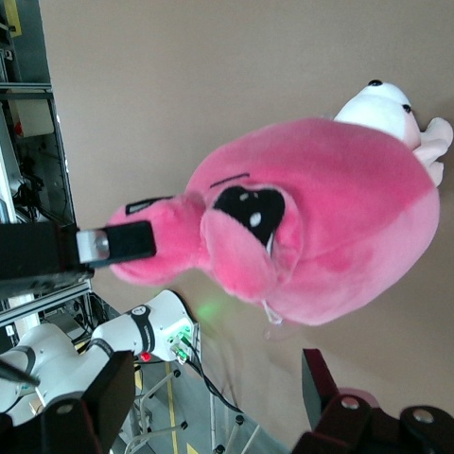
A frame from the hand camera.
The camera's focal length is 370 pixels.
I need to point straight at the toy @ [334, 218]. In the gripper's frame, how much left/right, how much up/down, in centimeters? right by 6.4 centimeters, up by 6.0 centimeters
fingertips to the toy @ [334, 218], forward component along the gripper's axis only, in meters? about 0.051 meters
